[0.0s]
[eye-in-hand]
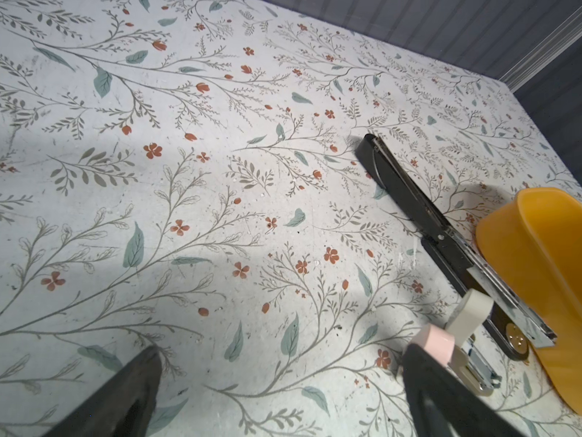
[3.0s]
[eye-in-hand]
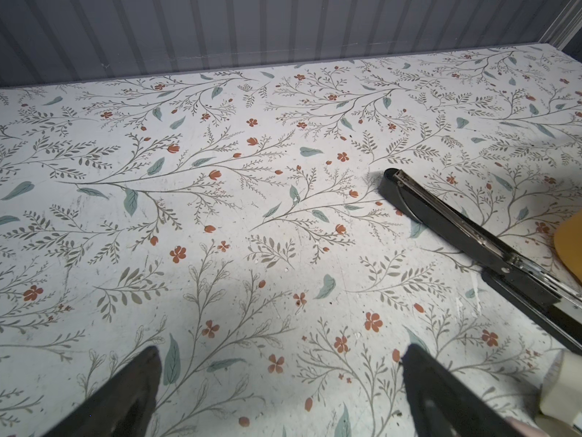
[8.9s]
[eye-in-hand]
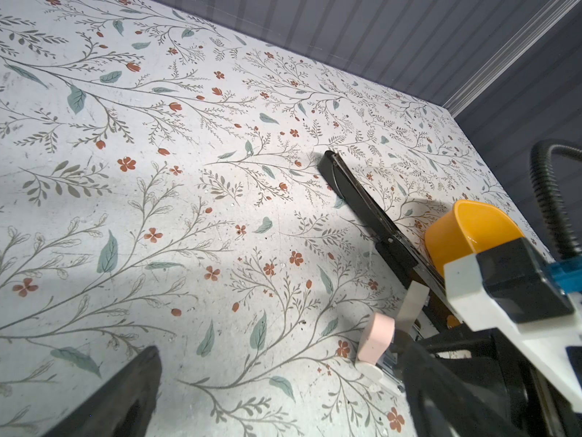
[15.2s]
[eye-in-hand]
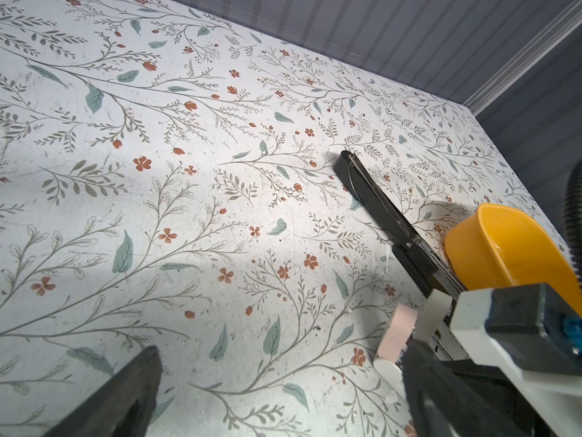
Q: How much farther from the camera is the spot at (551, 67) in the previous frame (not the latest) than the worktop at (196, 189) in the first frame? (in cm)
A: 40.1 cm.
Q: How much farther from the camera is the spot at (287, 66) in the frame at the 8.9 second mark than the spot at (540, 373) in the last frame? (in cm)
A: 35.0 cm.
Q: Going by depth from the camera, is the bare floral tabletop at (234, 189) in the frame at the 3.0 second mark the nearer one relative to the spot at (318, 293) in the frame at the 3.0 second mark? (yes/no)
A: No.
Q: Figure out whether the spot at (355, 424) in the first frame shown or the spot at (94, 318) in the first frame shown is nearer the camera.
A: The spot at (94, 318) in the first frame shown.
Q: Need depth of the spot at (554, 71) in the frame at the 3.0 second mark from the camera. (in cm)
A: Roughly 51.1 cm.
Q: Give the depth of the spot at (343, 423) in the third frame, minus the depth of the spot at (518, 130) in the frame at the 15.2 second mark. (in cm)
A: -48.0 cm.
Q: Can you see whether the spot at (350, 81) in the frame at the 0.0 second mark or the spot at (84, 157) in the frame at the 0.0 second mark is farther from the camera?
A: The spot at (350, 81) in the frame at the 0.0 second mark.
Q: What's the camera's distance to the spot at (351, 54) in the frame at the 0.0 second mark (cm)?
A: Roughly 44.9 cm.
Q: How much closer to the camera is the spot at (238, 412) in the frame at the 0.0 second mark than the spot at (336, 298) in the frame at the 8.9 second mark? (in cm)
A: 10.5 cm.
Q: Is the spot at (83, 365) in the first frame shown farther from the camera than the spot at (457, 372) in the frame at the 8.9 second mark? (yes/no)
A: No.
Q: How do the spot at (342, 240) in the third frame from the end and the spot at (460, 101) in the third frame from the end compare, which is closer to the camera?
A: The spot at (342, 240) in the third frame from the end.
